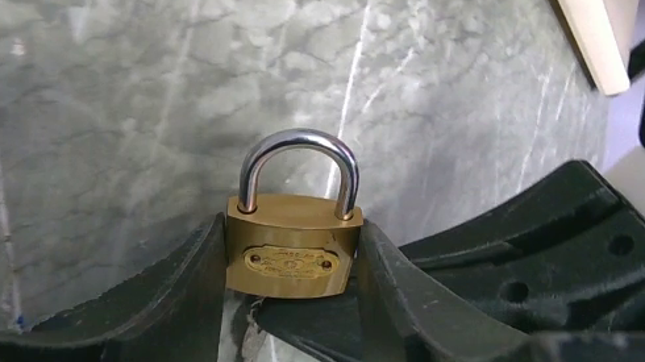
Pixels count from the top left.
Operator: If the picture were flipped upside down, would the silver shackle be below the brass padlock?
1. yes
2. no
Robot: 1
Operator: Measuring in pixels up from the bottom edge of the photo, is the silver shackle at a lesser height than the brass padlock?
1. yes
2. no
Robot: 2
